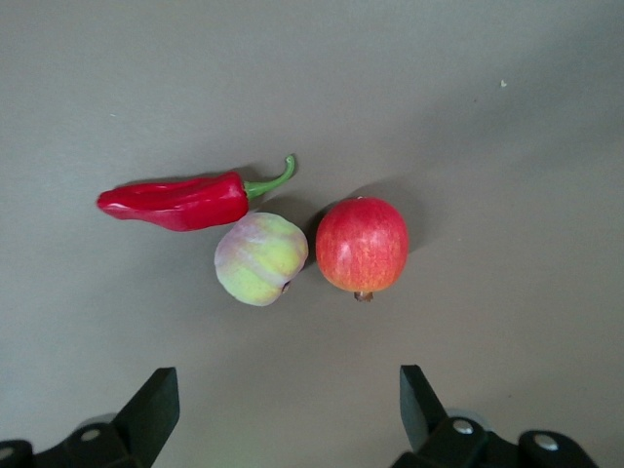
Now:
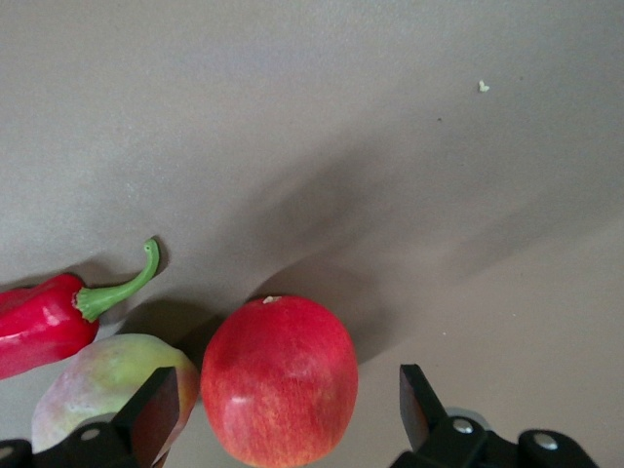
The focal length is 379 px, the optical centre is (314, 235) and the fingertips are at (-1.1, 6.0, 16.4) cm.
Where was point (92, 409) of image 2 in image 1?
[261, 241]
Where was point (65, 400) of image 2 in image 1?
[245, 236]
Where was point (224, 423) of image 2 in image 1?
[338, 255]
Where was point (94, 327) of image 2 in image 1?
[247, 206]
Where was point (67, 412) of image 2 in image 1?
[247, 242]
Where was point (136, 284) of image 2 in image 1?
[279, 181]
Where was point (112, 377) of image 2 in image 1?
[271, 228]
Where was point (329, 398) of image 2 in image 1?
[396, 248]
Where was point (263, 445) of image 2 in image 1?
[358, 268]
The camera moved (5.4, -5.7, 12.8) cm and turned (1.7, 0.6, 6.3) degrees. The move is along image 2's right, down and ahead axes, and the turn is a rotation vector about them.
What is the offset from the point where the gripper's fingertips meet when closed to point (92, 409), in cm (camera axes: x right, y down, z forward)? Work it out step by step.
Same point in image 1: (261, 241)
Lens distortion: small
Without the rotation = (261, 241) rotated by (-1.7, -0.6, -6.3) degrees = (258, 258)
Parallax in x = 258 - 92 = 166 px
Pixels from centre = 258 - 314 = -56 px
Depth = (focal length · move right - pixels from centre · move ahead) / parallax = (379 · 5.4 - (-56) · 12.8) / 166 = (2046.6 - (-716.8)) / 166 = 2763.4 / 166 = 16.6 cm
Right of the camera ≈ -9.8 cm
Down from the camera ≈ 7.8 cm
From the fingertips = (right, down, depth) - fingertips = (-9.8, 7.8, 16.6) - (-1.1, 6.0, 16.4) = (-8.7, 1.8, 0.2) cm
Between the fingers? no
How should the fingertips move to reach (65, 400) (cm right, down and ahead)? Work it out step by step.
Same point in image 1: (245, 236)
Lens distortion: small
Without the rotation = (245, 236) rotated by (-1.7, -0.6, -6.3) degrees = (242, 255)
Parallax in x = 242 - 65 = 177 px
Pixels from centre = 242 - 314 = -72 px
Depth = (focal length · move right - pixels from centre · move ahead) / parallax = (379 · 5.4 - (-72) · 12.8) / 177 = (2046.6 - (-921.6)) / 177 = 2968.2 / 177 = 16.8 cm
Right of the camera ≈ -11.2 cm
Down from the camera ≈ 7.4 cm
From the fingertips = (right, down, depth) - fingertips = (-11.2, 7.4, 16.8) - (-1.1, 6.0, 16.4) = (-10.1, 1.4, 0.4) cm
Between the fingers? no
